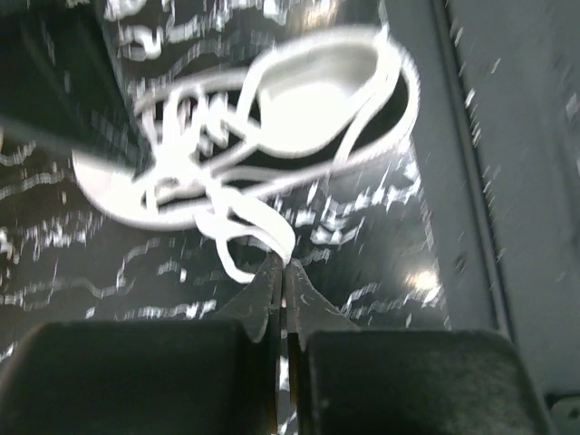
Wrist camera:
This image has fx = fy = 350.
What depth does the camera see point (236, 265) at?
=> Point (236, 265) sits about 282 millimetres away.
Would point (228, 43) be more than 100 millimetres from the camera in this shot?
=> yes
Find the distance between point (253, 245) and the camera.
=> It's roughly 279 millimetres from the lens.
What depth would a depth sensor at the camera report for point (507, 331)?
=> Estimated at 255 millimetres.
What is the range offset of point (248, 277) behind point (94, 23)?
=> I'd say 144 millimetres.
